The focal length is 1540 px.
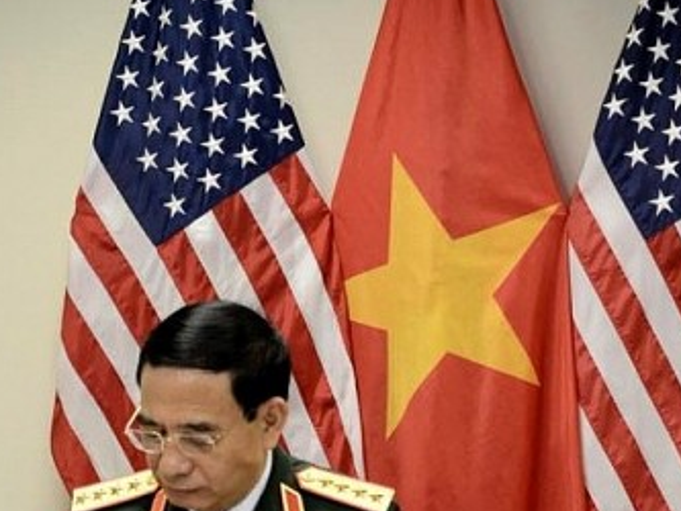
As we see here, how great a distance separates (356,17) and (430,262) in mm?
608

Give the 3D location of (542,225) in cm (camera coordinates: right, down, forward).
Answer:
(44, -6, 331)

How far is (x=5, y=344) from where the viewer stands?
359cm

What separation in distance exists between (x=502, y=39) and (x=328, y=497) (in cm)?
141

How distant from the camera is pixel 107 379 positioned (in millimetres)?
3377

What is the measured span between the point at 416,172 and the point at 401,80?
21 cm

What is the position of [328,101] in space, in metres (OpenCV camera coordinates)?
(-0.02, -0.35, 3.52)

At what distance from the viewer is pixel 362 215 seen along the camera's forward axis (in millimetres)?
3364

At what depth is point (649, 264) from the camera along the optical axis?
324cm

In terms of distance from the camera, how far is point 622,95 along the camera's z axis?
10.8 ft

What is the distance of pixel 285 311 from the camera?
3328mm

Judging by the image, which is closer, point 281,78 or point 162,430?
point 162,430

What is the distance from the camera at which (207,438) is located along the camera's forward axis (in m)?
2.17

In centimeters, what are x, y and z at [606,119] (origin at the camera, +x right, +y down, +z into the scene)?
(57, -29, 330)

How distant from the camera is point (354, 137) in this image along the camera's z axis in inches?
134

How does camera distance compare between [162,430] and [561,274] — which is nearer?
[162,430]

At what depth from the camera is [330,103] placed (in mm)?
3524

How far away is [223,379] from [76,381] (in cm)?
127

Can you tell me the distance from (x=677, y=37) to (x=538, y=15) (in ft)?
1.13

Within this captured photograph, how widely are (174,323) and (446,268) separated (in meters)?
1.21

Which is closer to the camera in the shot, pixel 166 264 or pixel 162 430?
pixel 162 430
